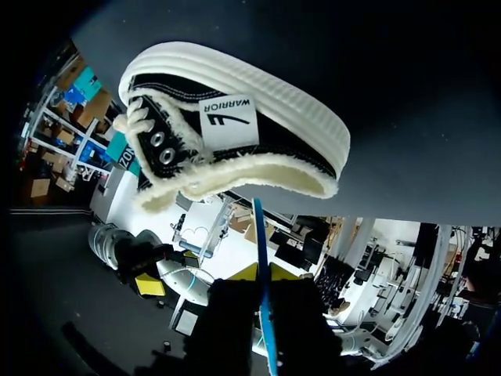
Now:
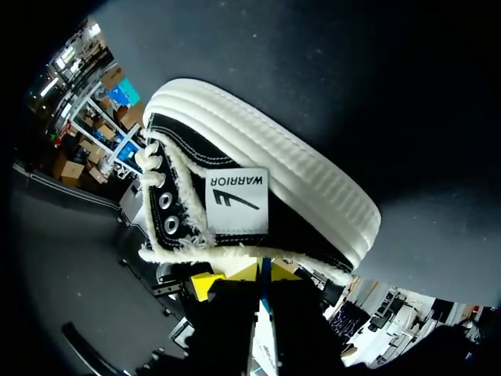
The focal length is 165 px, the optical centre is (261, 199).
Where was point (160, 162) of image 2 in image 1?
[147, 112]
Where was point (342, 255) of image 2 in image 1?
[324, 159]
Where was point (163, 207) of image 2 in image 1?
[155, 144]
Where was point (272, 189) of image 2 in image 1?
[258, 108]
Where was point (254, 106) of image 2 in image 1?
[233, 55]
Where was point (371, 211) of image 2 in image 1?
[340, 124]
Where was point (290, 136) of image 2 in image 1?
[266, 74]
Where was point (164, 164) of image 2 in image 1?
[151, 113]
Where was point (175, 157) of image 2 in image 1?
[164, 101]
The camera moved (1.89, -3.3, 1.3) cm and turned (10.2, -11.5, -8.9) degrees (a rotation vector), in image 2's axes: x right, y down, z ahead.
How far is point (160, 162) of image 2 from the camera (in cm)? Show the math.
Match in image 1: (147, 112)
Lens distortion: too large to triangulate
Depth ≈ 10.7 cm
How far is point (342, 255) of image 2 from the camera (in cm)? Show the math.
Match in image 1: (324, 159)
Lens distortion: too large to triangulate
Depth ≈ 8.3 cm
